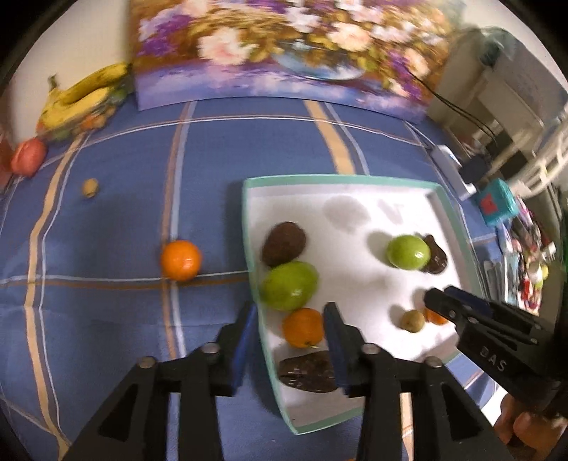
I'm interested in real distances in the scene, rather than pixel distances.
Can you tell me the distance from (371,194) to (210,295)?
221mm

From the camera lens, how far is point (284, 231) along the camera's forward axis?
0.604 ft

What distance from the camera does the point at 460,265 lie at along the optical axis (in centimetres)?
24.6

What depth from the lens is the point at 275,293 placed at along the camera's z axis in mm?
161

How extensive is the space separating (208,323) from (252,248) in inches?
3.15

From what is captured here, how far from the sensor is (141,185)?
0.664 feet

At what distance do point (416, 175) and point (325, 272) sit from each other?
0.808 feet

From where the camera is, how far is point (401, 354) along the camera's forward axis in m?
0.190

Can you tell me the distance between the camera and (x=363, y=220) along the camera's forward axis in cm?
24.0

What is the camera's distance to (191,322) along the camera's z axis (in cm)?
16.9

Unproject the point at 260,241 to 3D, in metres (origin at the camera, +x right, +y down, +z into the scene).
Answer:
(-0.025, -0.007, 0.206)

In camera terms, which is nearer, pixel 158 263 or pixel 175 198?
pixel 158 263

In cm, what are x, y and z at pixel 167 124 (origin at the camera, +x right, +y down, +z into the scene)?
(-17.4, -18.2, 24.3)

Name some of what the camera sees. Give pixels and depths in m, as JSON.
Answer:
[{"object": "worktop", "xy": [107, 231], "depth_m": 0.177}, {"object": "green fruit", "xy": [289, 285], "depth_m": 0.163}]

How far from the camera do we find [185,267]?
6.41 inches

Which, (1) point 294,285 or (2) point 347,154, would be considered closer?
(1) point 294,285

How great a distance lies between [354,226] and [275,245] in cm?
10.3
